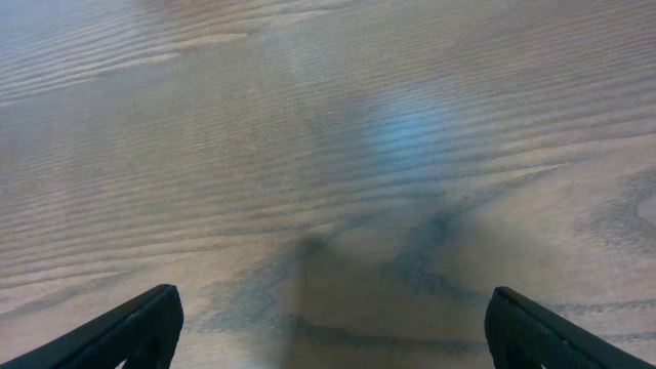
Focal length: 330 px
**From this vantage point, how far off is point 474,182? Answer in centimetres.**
19.2 cm

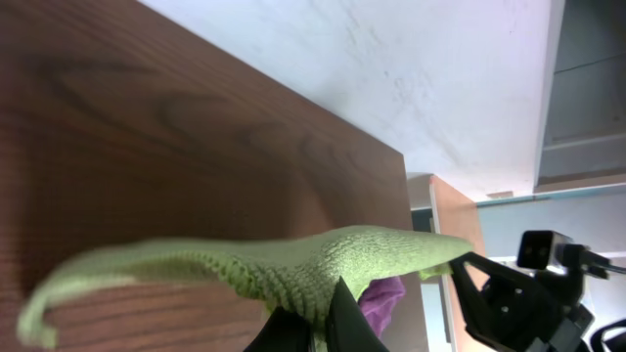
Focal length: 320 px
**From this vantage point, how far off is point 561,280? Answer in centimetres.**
28.4 cm

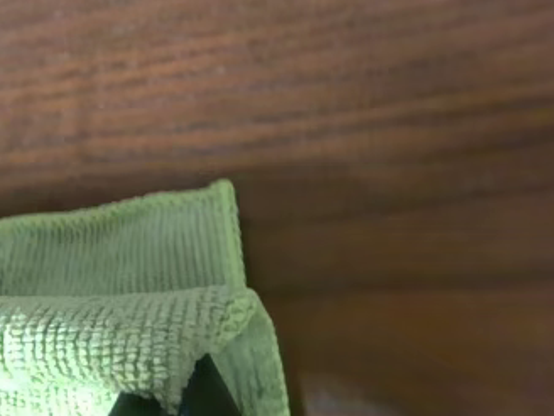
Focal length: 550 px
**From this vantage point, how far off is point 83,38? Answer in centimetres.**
14.6 cm

